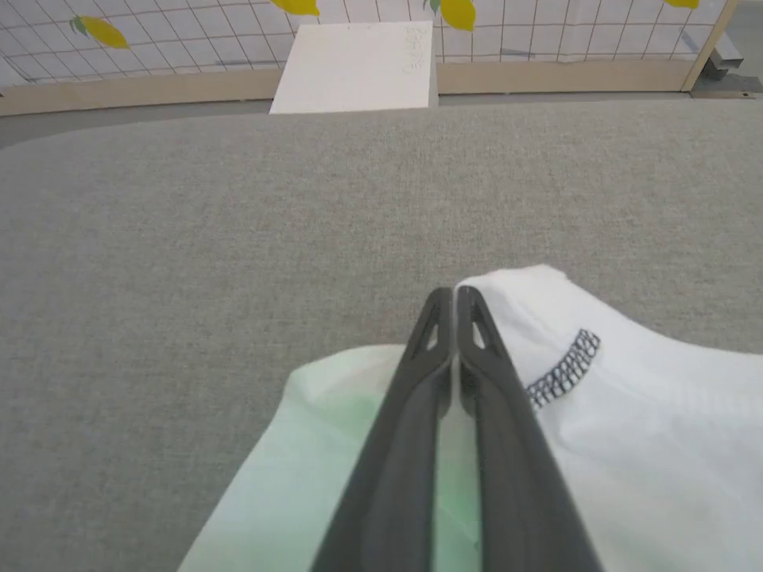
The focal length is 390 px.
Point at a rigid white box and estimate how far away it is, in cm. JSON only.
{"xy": [354, 67], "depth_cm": 57.7}
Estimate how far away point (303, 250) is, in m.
0.16
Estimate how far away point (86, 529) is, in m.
0.12
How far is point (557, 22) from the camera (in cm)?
61.8
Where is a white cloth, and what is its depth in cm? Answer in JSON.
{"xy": [690, 444], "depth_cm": 11.7}
